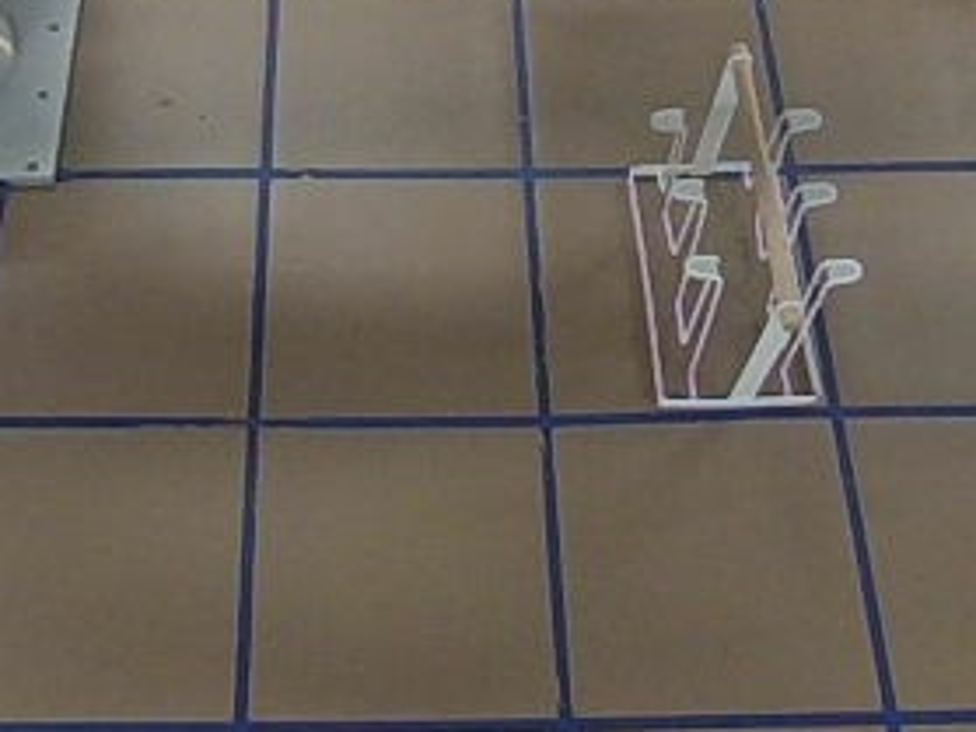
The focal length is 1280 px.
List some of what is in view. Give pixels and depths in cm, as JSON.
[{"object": "white wire cup rack", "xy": [732, 292], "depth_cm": 110.9}]
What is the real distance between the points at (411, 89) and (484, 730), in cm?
57.7
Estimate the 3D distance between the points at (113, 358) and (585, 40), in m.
0.546
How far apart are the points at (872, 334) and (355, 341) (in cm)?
44.2
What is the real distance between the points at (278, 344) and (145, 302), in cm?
12.4
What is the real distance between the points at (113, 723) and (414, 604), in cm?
23.9
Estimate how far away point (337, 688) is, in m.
0.959
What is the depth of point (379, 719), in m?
0.949
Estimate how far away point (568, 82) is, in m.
1.228
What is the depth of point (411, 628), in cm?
98.0
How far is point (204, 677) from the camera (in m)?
0.963
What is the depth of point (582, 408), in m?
1.066
